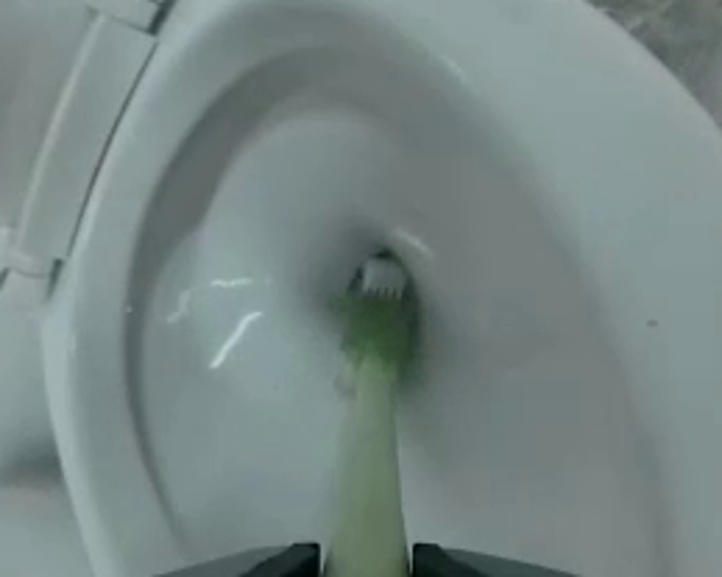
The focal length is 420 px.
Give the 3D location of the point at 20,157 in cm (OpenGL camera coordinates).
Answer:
(-23.3, 9.6, -24.3)

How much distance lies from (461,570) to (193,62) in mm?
266

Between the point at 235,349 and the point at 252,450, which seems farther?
the point at 235,349

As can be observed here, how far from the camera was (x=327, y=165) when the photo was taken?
13.22 inches

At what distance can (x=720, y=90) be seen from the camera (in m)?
0.354

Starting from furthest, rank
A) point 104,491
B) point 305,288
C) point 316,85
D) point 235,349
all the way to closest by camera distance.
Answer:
point 305,288, point 235,349, point 316,85, point 104,491

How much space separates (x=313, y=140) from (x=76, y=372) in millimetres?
242

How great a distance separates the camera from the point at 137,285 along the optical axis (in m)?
0.310

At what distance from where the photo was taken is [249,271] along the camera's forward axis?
0.369 m

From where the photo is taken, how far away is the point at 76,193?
0.862 feet

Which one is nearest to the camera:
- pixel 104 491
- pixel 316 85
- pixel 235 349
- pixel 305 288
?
pixel 104 491

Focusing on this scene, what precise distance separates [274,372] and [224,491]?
109 mm

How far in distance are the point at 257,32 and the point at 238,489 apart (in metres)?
0.270

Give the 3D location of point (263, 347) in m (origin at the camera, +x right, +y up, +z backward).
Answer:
(-0.082, -0.049, -0.346)

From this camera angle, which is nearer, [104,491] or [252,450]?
[104,491]

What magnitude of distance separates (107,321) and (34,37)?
7.76 inches

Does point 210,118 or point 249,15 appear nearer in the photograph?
point 249,15

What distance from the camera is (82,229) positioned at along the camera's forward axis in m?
0.274

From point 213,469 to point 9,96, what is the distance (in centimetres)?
28.0

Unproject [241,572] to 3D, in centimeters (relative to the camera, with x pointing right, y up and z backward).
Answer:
(-2.7, -6.1, -7.8)

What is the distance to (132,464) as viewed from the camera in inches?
9.30

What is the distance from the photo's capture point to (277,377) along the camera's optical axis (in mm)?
332

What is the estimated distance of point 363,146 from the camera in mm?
313
